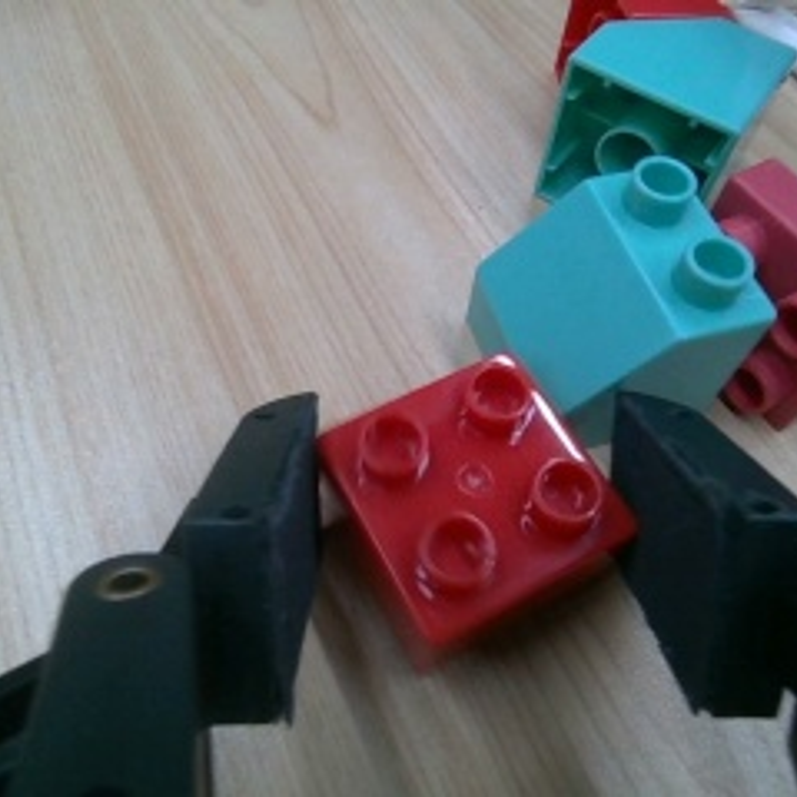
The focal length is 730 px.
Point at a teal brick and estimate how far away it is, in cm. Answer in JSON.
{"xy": [622, 300], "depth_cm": 10.2}
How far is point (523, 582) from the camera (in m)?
0.088
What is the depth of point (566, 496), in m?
0.092
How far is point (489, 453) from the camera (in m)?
0.096
